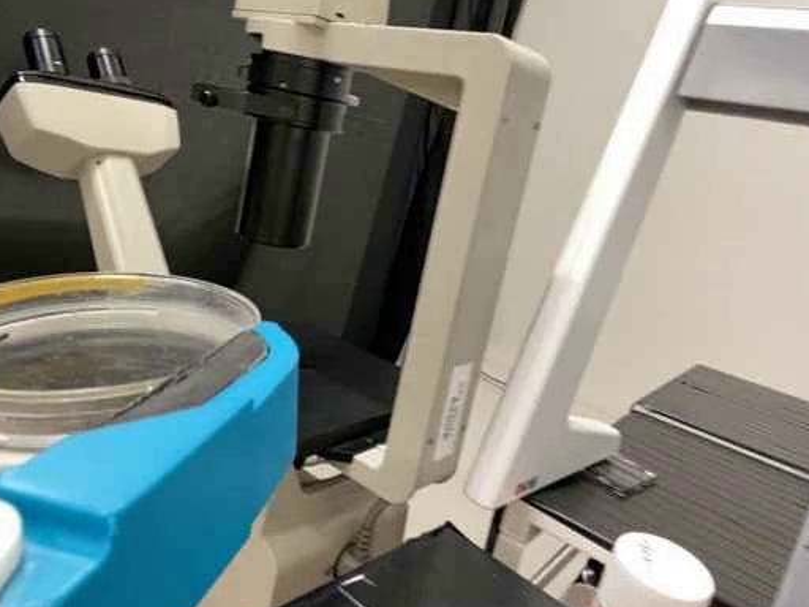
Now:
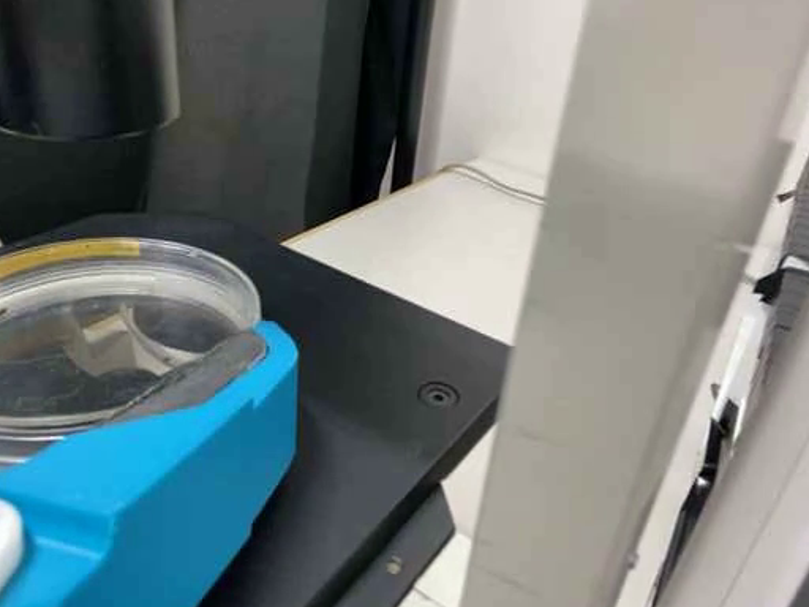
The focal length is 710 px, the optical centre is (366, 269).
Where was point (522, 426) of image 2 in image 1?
[417, 333]
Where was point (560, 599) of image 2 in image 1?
[424, 399]
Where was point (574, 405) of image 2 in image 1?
[432, 322]
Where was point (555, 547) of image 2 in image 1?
[424, 378]
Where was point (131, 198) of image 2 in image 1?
hidden
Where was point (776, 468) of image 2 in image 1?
[516, 386]
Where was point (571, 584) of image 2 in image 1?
[428, 391]
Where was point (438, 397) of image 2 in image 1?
hidden
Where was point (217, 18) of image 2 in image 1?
hidden
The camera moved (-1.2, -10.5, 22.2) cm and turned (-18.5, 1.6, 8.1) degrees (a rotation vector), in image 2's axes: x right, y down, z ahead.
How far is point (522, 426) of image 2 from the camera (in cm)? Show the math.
Same point in image 1: (417, 333)
Lens distortion: small
With the camera's turn undone = (417, 333) rotated by (18.5, -1.6, -8.1) degrees = (390, 95)
Disparity in y = 95 - 426 = -331 px
Pixels from centre = 95 - 269 = -174 px
Depth = (focal length * move down - pixels from centre * move ahead) / disparity = (710 * (-10.5) - (-174) * 22.2) / (-331) = (-7455 - (-3862.8)) / (-331) = -3592.2 / (-331) = 10.9 cm
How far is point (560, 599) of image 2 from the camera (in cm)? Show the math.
Same point in image 1: (424, 399)
Lens distortion: small
With the camera's turn undone = (424, 399) rotated by (18.5, -1.6, -8.1) degrees = (405, 160)
Disparity in y = 160 - 599 = -439 px
Pixels from centre = 160 - 269 = -109 px
Depth = (focal length * move down - pixels from centre * move ahead) / disparity = (710 * (-10.5) - (-109) * 22.2) / (-439) = (-7455 - (-2419.8)) / (-439) = -5035.2 / (-439) = 11.5 cm
